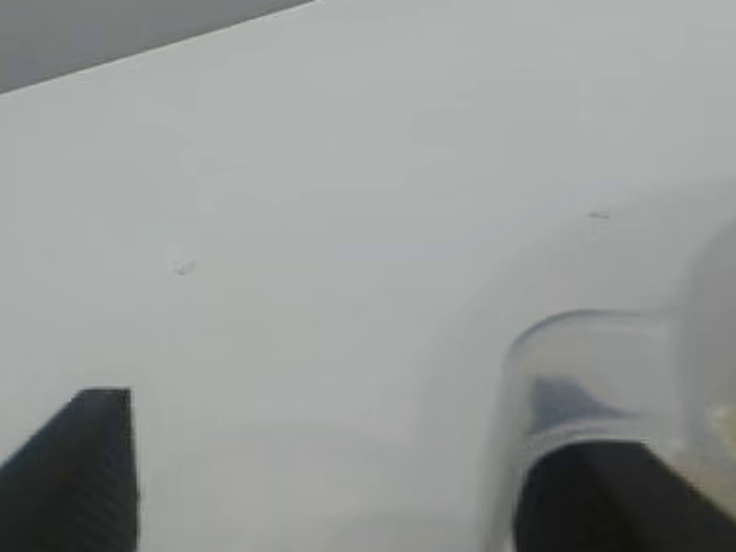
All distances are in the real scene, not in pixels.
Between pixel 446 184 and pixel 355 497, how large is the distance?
0.10 metres

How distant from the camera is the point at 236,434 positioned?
8.43 inches

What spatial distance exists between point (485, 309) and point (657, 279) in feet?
0.14

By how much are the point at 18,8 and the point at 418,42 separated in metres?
0.15

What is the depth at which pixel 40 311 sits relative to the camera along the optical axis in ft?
0.80

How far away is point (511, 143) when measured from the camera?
0.29 metres

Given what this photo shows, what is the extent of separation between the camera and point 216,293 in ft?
0.81

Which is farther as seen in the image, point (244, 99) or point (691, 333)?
point (244, 99)

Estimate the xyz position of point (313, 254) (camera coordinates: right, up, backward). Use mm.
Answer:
(-14, 5, -257)

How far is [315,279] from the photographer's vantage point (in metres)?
0.25

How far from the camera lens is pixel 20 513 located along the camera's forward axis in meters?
0.09

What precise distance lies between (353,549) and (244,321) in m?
0.07

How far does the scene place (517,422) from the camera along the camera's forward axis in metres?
0.21

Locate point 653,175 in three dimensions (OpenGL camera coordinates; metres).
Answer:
(0.076, 0.027, -0.276)

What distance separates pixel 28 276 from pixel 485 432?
12.0cm

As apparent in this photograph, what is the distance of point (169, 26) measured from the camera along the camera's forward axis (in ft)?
1.34

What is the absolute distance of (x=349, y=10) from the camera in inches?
14.07

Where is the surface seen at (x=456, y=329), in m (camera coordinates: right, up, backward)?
(0.020, -0.012, -0.235)

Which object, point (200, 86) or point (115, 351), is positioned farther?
point (200, 86)

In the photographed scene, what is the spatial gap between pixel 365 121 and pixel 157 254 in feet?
0.26

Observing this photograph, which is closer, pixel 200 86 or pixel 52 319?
pixel 52 319
